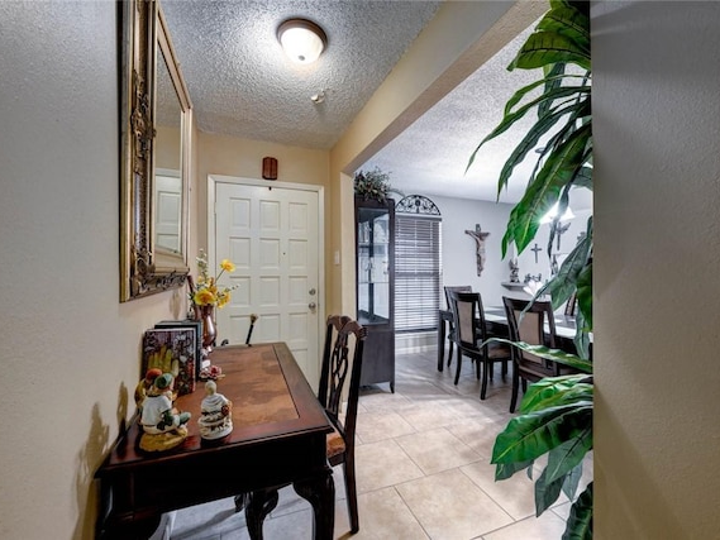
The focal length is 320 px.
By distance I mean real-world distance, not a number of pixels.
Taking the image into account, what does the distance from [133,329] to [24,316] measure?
0.57m

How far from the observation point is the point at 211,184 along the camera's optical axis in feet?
8.73

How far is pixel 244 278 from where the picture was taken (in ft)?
9.20

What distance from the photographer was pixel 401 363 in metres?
4.27

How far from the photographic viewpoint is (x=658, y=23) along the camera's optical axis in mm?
596

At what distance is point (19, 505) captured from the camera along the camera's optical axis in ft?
1.56

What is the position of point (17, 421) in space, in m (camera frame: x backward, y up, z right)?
(-0.47, -0.23, -0.52)

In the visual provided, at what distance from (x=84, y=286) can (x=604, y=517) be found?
48.7 inches

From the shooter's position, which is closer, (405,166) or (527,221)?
(527,221)

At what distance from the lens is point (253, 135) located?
2687 millimetres

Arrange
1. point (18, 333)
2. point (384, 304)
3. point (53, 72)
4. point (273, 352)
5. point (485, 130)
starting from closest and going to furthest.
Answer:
point (18, 333) < point (53, 72) < point (273, 352) < point (485, 130) < point (384, 304)

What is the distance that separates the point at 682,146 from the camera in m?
0.57

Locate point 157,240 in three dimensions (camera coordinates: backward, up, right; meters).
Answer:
(-1.22, 0.11, -0.78)

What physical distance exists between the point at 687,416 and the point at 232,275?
9.19 ft

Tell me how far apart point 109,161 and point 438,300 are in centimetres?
463

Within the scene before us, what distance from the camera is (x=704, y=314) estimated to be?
0.53 metres

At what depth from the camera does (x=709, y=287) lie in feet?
1.72

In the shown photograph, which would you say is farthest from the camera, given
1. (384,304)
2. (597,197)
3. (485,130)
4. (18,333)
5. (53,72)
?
(384,304)

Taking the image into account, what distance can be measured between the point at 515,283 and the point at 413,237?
6.26 feet

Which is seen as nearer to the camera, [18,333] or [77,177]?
[18,333]

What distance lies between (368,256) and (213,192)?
1.58 meters

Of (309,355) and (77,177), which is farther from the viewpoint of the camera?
(309,355)

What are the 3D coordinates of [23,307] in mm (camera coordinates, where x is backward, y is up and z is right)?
(-501, -61, -538)
